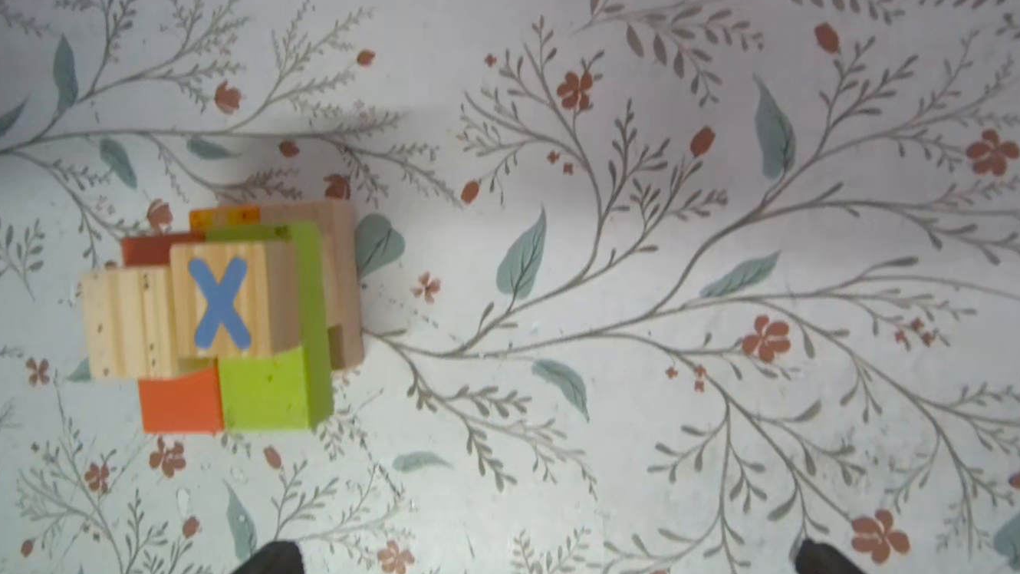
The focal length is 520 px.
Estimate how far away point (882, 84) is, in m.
0.17
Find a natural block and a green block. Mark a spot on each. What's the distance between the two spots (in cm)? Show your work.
Natural block: pixel (236, 300), depth ~ 14.1 cm
Green block: pixel (277, 390), depth ~ 15.8 cm
Difference across the image ~ 2.6 cm
Depth difference = 15.8 - 14.1 = 1.7 cm
Distance = sqrt(difference across the image**2 + depth difference**2) = sqrt(2.6**2 + 1.7**2) = 3.1 cm
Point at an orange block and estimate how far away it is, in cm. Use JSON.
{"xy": [180, 402], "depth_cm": 16.3}
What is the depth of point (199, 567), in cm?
21.8
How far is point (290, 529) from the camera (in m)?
0.21
